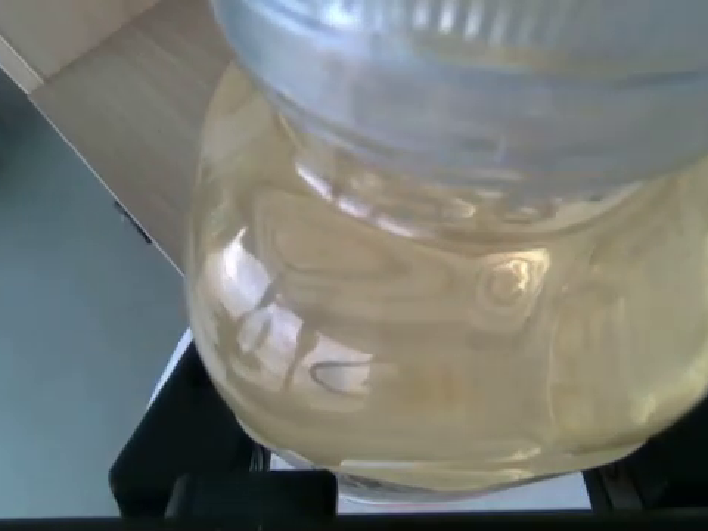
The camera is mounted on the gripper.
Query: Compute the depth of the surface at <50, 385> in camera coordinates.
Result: Roughly 112.8 centimetres.
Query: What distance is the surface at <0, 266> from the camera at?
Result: Roughly 134.4 centimetres.
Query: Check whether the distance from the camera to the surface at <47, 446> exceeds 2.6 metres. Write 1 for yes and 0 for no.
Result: 0
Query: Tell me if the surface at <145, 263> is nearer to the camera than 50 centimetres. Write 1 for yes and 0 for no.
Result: 0
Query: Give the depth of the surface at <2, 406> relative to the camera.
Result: Roughly 112.3 centimetres.
